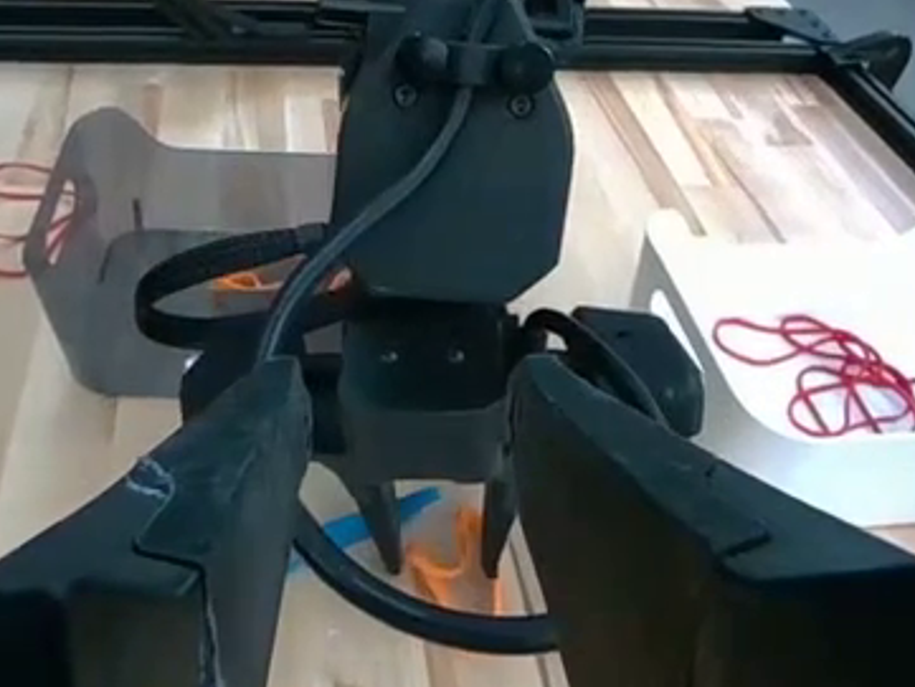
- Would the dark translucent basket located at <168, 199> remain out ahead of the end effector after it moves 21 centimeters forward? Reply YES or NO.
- YES
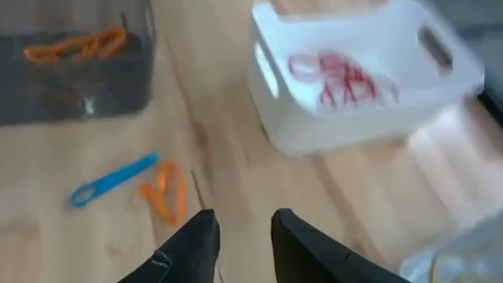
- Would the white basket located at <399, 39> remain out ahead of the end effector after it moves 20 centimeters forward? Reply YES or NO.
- YES
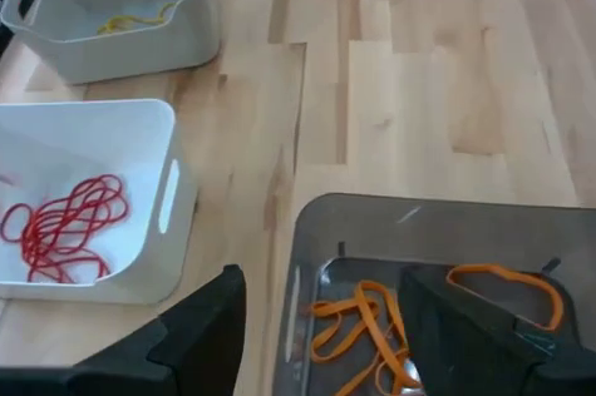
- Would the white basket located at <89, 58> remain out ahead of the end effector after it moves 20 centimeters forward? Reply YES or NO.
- YES
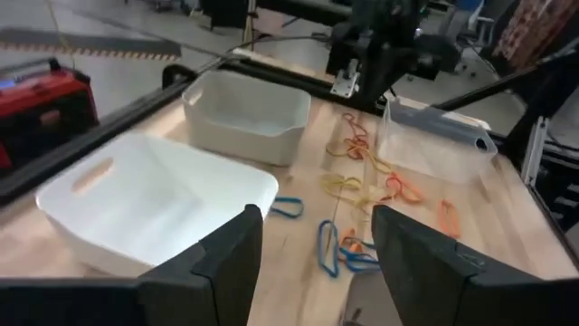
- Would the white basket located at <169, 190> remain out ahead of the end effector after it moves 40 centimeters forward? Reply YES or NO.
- NO
